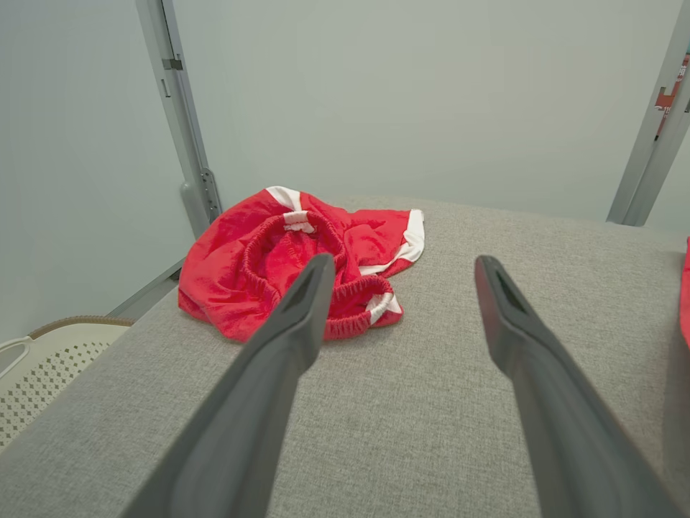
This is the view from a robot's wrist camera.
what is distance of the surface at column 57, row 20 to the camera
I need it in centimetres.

I'd estimate 53.2 cm.

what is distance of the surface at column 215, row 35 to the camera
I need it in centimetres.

I'd estimate 74.4 cm.

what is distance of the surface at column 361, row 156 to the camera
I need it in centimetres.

I'd estimate 77.3 cm.

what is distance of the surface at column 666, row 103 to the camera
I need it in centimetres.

I'd estimate 51.6 cm.

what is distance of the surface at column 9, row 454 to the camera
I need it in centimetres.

I'd estimate 22.8 cm.

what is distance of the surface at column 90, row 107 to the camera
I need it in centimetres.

I'd estimate 60.6 cm.

